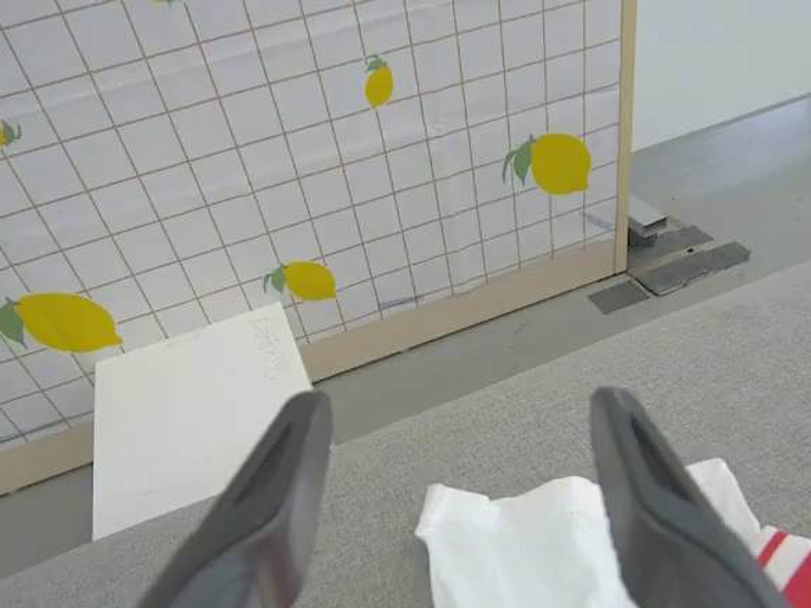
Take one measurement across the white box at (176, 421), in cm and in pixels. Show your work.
Real span ~ 22.1 cm
Opposite edges: (95, 451), (307, 374)
Span in the image = sqrt((307 - 95)**2 + (451 - 374)**2) = 226 px
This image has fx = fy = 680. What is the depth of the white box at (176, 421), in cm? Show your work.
Depth = focal length * real span / span in the image = 680 * 22.1 / 226 = 66.5 cm
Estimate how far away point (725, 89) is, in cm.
107.9
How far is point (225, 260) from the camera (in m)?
0.754
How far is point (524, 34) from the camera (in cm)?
72.2
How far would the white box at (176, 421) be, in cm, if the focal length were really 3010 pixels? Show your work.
Depth = focal length * real span / span in the image = 3010 * 22.1 / 226 = 294.3 cm
